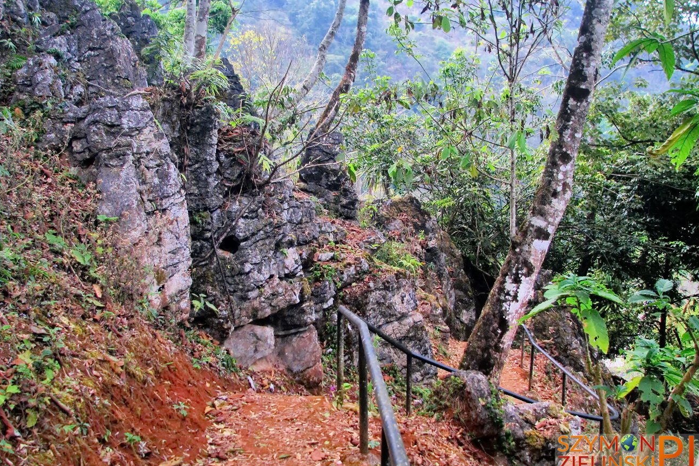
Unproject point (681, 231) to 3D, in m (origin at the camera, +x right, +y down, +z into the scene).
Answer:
(8.33, -0.03, 10.51)

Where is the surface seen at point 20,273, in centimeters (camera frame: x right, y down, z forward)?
(-243, 30, 310)

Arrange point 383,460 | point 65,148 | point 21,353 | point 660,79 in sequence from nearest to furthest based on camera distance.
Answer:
point 383,460 < point 21,353 < point 65,148 < point 660,79

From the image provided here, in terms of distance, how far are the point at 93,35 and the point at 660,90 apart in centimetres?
3024

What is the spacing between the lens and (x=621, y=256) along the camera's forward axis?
35.3 feet

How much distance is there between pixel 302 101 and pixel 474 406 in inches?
238

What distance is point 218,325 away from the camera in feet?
17.1

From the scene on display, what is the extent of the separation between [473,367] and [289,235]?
324 cm

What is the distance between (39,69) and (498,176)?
10032 mm

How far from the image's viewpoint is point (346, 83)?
23.3 ft

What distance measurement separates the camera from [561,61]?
7.74 meters

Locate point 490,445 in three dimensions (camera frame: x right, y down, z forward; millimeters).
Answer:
(1312, 1983, 3912)

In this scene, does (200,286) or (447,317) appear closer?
(200,286)

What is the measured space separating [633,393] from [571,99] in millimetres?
3040

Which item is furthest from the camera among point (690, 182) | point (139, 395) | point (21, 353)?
point (690, 182)

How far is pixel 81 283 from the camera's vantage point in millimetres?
3536

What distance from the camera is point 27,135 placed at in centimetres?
422

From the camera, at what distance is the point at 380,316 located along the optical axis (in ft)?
23.0

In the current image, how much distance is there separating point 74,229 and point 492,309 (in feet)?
14.2

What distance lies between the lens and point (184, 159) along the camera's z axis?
5.63 m

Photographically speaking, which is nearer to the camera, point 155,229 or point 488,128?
point 155,229

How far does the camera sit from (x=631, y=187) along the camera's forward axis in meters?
10.6

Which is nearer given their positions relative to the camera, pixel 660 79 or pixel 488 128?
pixel 488 128
